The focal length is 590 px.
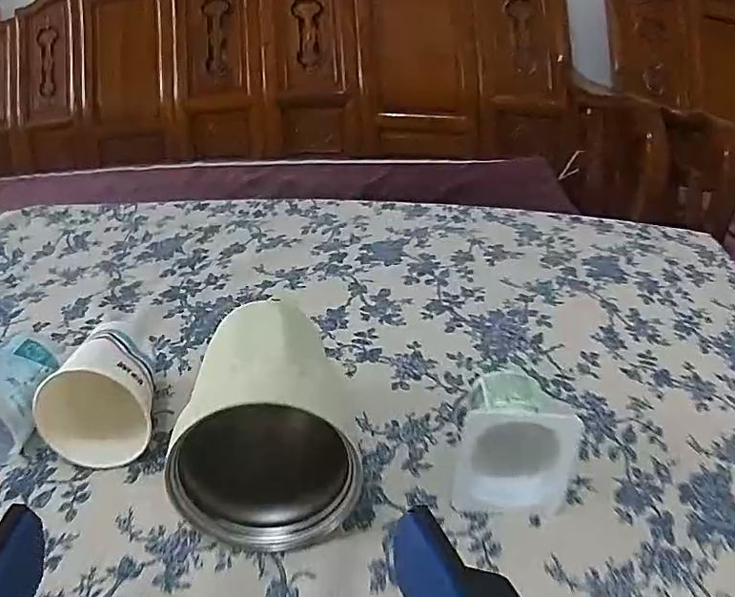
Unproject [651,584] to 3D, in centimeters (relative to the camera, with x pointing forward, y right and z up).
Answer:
(25.5, 15.8, -13.8)

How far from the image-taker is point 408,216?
674 mm

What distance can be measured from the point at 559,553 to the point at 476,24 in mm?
1208

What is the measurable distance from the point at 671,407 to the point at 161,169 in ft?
3.877

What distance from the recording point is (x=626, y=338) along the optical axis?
1.506 ft

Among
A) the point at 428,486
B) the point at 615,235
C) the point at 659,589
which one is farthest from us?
the point at 615,235

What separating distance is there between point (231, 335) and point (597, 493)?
0.761ft

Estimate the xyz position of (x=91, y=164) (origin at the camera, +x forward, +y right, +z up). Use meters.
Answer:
(1.389, -0.701, 0.368)

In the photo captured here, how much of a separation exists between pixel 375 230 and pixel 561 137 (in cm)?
81.0

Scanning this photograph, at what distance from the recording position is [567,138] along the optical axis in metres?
1.245

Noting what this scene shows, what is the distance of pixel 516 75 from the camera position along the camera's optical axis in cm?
123.3

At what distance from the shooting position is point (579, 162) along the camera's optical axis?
1.093 metres

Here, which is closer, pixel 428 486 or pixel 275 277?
pixel 428 486

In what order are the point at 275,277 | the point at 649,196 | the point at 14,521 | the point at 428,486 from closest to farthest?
the point at 14,521 → the point at 428,486 → the point at 275,277 → the point at 649,196

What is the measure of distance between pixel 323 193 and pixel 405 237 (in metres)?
0.500

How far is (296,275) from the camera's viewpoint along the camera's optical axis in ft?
1.777

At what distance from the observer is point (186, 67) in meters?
1.309

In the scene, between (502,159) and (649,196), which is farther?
(502,159)

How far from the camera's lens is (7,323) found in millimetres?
469

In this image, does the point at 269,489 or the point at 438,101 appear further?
the point at 438,101

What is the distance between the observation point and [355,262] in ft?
1.859

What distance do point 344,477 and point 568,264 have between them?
387 millimetres

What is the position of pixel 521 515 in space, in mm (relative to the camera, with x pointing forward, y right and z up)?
(299, 89, -113)
